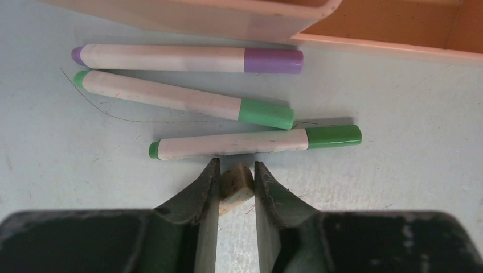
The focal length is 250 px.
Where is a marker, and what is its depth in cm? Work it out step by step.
Pixel: (135, 57)
Edge pixels: (71, 55), (302, 62)
Apparent size = sqrt((302 - 71)^2 + (62 - 55)^2) = 231 px
Real size: about 12.0 cm
Distance = focal length * real size / apparent size = 250 * 12.0 / 231 = 13.0 cm
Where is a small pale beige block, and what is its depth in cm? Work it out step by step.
Pixel: (237, 177)
Edge pixels: (236, 207), (238, 163)
Apparent size = sqrt((238 - 236)^2 + (207 - 163)^2) = 44 px
Real size: about 2.5 cm
Distance = focal length * real size / apparent size = 250 * 2.5 / 44 = 14.2 cm
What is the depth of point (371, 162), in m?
0.150
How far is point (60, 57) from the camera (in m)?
0.138
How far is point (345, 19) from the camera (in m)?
0.120
